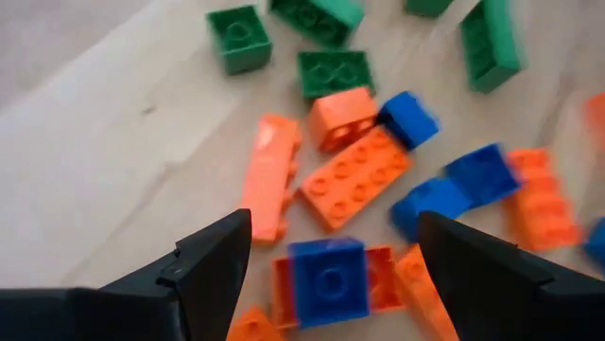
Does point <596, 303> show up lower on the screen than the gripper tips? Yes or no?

Yes.

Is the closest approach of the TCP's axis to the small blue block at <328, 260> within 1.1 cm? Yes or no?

No.

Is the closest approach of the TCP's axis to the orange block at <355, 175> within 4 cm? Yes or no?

Yes.

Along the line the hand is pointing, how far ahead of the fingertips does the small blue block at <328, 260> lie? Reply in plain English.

Counting only the direction the gripper points, the small blue block at <328, 260> is ahead of the jaw tips by 2.0 cm.

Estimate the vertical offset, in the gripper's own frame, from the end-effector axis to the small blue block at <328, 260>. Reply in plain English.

In the gripper frame, the vertical correction needed to align with the small blue block at <328, 260> is 2.8 cm down.

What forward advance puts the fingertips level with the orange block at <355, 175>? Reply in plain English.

To be level with the orange block at <355, 175>, the gripper must still advance 6.8 cm.

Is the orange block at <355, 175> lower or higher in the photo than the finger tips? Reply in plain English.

In the photo, the orange block at <355, 175> appears higher than the finger tips.

